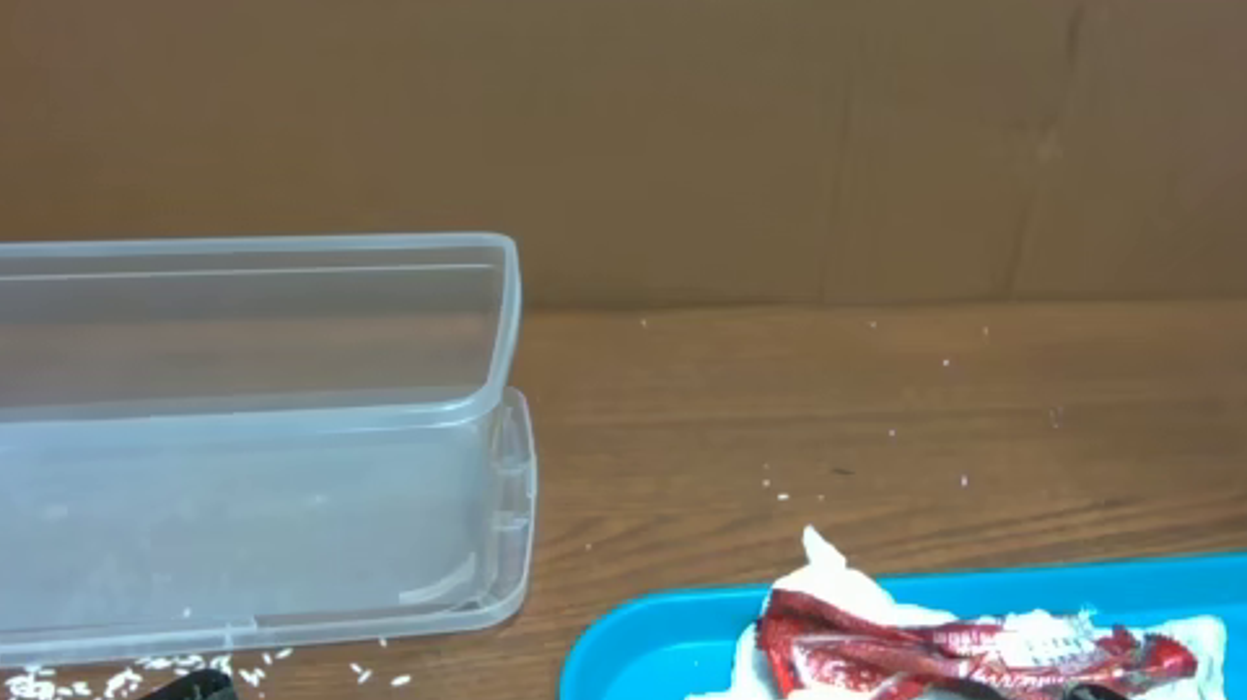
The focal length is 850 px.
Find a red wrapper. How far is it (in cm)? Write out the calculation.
Pixel: (830, 649)
Edges: (759, 641), (1172, 680)
Size in the image = sqrt((1172 - 759)^2 + (680 - 641)^2) = 415 px
True size: about 13.5 cm
Depth = focal length * true size / size in the image = 850 * 13.5 / 415 = 27.7 cm
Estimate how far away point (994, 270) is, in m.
0.632
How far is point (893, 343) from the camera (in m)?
0.576
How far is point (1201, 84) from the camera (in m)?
0.570
